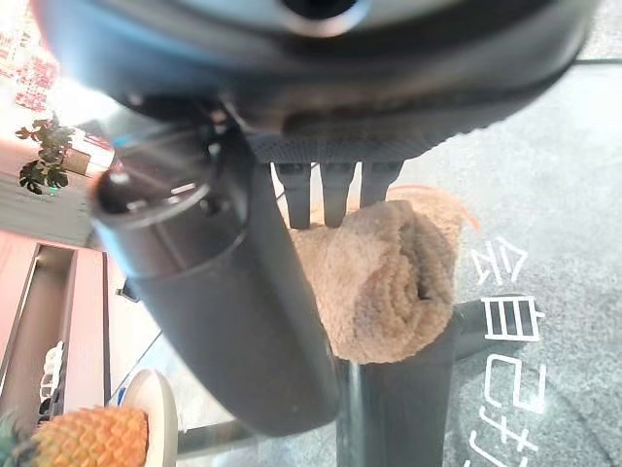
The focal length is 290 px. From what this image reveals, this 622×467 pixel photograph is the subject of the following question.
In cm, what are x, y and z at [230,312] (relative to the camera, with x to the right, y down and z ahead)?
(-1.7, 1.5, 6.1)

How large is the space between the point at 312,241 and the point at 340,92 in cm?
10.6

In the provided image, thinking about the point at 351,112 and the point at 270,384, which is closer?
the point at 351,112

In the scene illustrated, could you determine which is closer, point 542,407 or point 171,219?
point 171,219

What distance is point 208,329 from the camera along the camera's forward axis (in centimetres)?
6.3

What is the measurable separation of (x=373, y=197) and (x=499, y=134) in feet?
1.597

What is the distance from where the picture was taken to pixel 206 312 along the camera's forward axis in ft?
0.197

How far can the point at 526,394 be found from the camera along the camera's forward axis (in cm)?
14.0

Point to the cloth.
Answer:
(388,283)

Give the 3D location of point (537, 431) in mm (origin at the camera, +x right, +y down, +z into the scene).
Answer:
(106, 89, 136)

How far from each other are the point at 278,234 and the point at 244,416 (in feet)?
0.174

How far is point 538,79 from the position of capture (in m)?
0.049

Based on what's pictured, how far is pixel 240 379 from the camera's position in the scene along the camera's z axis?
73 millimetres

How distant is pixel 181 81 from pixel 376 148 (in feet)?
0.136

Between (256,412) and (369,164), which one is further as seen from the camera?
(369,164)

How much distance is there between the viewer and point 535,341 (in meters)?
0.142

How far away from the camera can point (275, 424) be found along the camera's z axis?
0.085m

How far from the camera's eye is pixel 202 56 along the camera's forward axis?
0.043 meters
